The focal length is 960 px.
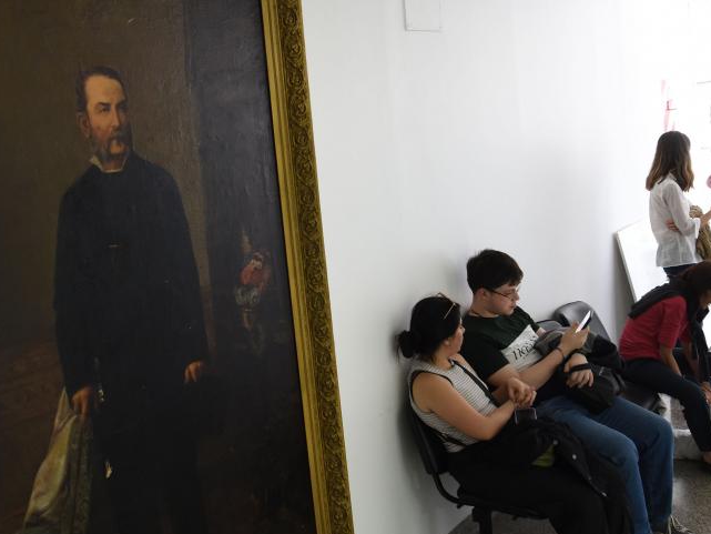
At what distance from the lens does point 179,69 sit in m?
3.09

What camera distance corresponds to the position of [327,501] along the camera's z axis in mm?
3791

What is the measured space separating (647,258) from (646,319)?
221 cm

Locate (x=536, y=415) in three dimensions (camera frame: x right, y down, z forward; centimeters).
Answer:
(75, 61, 396)

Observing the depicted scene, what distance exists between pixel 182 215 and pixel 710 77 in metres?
7.65

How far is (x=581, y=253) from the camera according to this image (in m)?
6.09

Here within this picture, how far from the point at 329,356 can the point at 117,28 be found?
1468 mm

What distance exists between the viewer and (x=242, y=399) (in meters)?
3.37

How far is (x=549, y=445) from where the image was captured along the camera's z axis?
385 cm

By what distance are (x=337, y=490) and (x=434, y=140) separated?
64.8 inches

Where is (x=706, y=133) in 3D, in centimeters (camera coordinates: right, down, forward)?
(343, -130, 919)

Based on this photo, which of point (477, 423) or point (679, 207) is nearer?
point (477, 423)

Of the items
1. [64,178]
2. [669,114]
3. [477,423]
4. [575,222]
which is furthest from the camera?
[669,114]

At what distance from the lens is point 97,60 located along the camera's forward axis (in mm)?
2832

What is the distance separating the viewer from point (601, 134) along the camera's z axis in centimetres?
647

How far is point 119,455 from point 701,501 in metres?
3.13

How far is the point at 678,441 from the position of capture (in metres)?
5.31

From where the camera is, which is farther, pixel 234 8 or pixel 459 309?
pixel 459 309

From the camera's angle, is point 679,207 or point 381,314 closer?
point 381,314

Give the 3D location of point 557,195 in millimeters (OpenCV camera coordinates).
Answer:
(1219, -428, 5723)

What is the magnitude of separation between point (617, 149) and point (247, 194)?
407 cm

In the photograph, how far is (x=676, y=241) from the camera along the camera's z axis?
241 inches

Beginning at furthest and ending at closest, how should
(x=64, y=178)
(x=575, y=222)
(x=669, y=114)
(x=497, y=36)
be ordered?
(x=669, y=114) → (x=575, y=222) → (x=497, y=36) → (x=64, y=178)
